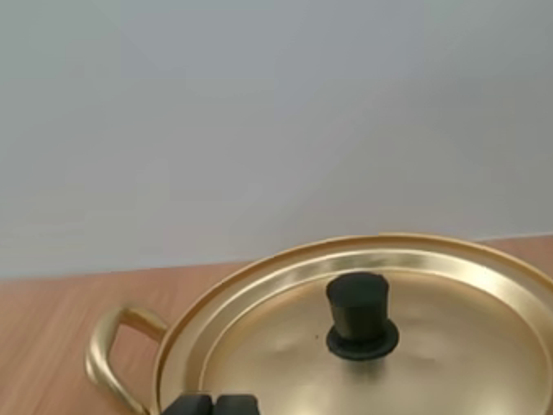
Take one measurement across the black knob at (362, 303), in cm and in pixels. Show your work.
Actual size ~ 3.2 cm
Endpoints: (362, 272), (362, 360)
Size in the image = 360 - 272 = 88 px
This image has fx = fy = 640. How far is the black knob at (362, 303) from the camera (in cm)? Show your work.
Distance from the camera = focal length * actual size / size in the image = 640 * 3.2 / 88 = 23.3 cm
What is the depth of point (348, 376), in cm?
21.9
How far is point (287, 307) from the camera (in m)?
0.269
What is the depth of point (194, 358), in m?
0.246
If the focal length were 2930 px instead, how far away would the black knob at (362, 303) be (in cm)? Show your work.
Distance from the camera = focal length * actual size / size in the image = 2930 * 3.2 / 88 = 106.5 cm
